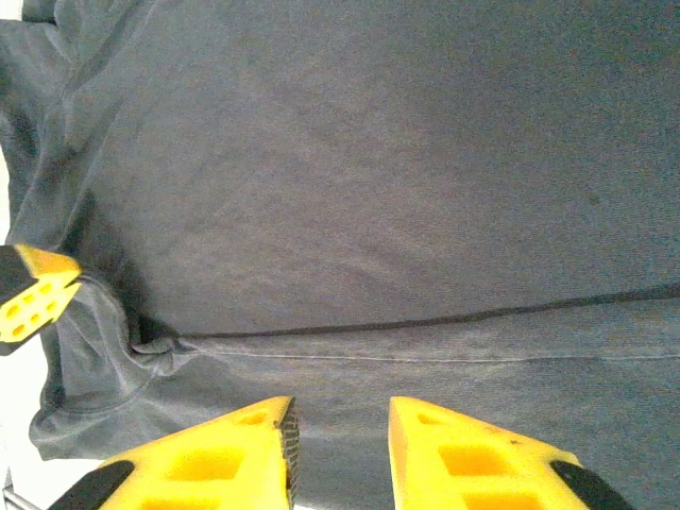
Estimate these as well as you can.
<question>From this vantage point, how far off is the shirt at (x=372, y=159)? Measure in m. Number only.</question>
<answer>0.215</answer>
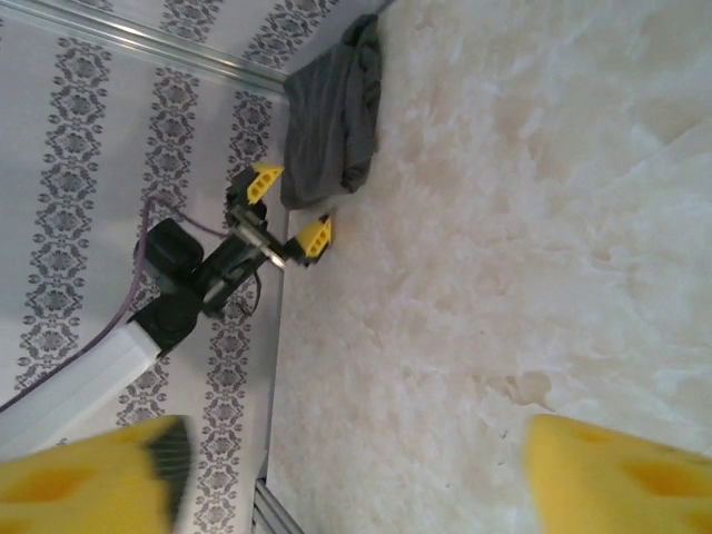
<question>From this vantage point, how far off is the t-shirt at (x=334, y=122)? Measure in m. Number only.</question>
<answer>0.549</answer>
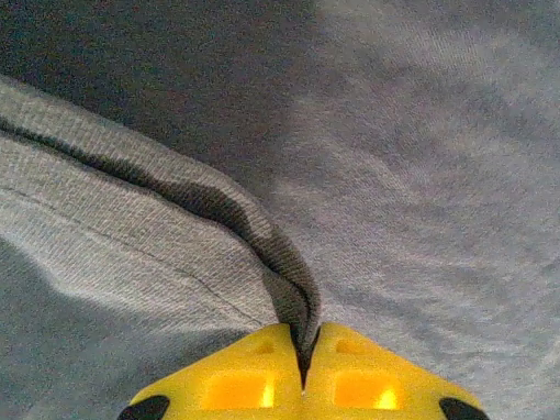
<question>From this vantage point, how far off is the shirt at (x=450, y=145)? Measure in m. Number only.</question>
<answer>0.157</answer>
